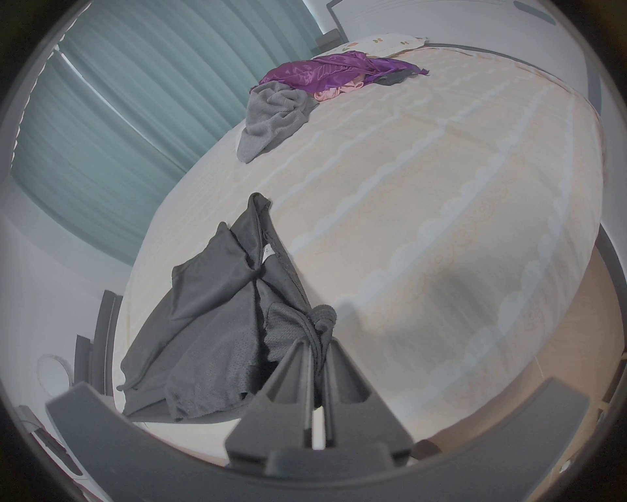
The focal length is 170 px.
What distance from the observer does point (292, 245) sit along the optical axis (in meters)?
0.170

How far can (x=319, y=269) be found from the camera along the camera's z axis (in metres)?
0.144

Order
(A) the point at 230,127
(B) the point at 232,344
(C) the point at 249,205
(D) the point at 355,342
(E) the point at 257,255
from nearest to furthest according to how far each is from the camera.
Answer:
1. (D) the point at 355,342
2. (B) the point at 232,344
3. (E) the point at 257,255
4. (C) the point at 249,205
5. (A) the point at 230,127

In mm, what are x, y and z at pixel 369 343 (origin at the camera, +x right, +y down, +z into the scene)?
(37, 61, 100)

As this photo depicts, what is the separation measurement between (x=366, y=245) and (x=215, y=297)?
15.9cm

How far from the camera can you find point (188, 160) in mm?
1187

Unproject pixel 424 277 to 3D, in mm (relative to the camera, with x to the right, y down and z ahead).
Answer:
(75, 18, 101)

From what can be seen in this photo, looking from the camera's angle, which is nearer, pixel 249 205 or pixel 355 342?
pixel 355 342

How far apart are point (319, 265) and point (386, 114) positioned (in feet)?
0.826

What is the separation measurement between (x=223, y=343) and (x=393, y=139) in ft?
0.937

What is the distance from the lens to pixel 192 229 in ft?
1.089

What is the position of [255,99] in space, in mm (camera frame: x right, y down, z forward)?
(-124, -321, 275)

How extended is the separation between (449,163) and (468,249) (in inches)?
3.62

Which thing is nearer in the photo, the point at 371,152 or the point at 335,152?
the point at 371,152

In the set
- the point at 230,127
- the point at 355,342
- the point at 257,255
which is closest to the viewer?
the point at 355,342

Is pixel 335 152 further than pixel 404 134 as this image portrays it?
Yes

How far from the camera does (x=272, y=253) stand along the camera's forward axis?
155 mm

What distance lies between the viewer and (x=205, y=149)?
118.5 centimetres

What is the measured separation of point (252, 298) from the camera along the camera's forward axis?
14.0cm

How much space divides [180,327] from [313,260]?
205 mm

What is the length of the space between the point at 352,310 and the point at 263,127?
1.180 feet

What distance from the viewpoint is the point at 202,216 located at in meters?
0.331

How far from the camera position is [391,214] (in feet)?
0.437
